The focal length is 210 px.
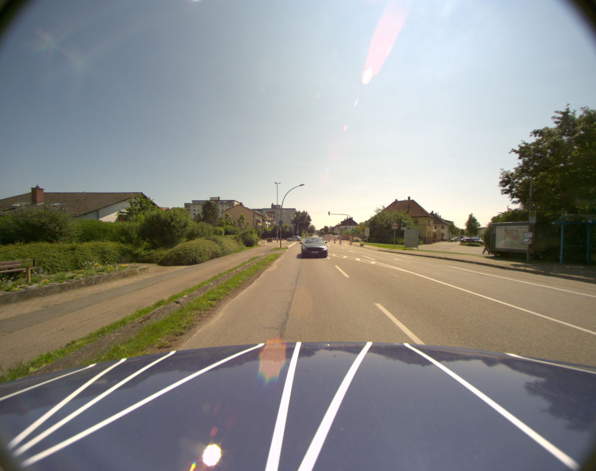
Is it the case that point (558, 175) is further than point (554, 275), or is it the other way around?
point (558, 175)

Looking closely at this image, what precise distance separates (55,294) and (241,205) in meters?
69.9

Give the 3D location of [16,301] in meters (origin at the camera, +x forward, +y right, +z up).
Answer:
(5.54, -7.48, -1.68)

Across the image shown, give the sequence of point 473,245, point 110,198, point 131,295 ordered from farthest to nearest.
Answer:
point 473,245 > point 110,198 > point 131,295

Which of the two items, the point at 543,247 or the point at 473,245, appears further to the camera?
the point at 473,245

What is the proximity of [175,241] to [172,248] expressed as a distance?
65 cm

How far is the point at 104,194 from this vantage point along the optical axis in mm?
27133

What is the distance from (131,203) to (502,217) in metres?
34.5

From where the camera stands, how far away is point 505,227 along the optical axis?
14703mm

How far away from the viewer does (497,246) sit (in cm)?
1513

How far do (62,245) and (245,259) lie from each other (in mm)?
10733

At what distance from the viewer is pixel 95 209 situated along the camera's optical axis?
2178cm

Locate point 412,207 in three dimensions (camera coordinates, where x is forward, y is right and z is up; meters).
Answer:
(55.57, 30.04, 8.12)

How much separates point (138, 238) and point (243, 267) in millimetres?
12593

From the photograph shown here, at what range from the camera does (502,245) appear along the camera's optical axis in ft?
48.7

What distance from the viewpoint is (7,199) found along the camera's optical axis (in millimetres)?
26084

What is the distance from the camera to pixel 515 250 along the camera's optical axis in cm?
1417

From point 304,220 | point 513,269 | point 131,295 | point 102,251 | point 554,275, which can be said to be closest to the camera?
point 131,295

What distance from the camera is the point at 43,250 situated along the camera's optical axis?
10243 millimetres

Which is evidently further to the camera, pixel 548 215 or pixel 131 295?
pixel 548 215

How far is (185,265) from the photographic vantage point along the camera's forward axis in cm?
1227

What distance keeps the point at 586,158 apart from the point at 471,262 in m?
7.28

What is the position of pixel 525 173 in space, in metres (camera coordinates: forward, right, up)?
(13.19, 14.29, 4.02)
